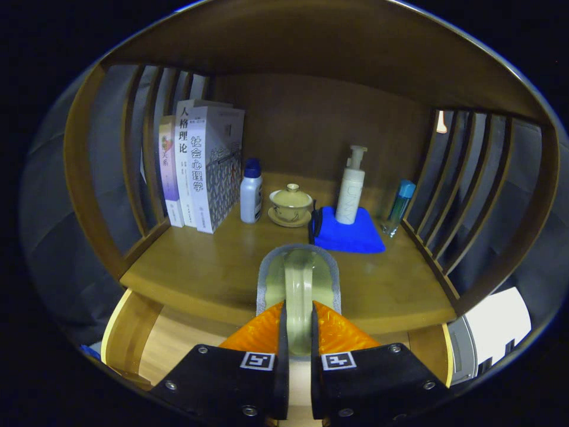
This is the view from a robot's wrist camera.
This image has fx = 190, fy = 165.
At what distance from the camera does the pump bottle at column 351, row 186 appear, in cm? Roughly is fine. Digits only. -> 36
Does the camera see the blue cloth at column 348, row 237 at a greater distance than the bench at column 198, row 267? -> Yes.
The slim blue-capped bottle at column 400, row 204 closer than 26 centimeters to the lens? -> No.
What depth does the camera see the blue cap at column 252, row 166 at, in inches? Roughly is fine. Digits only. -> 13
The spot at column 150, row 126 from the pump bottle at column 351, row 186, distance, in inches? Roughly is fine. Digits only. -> 15
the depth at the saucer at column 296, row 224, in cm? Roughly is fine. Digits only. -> 38
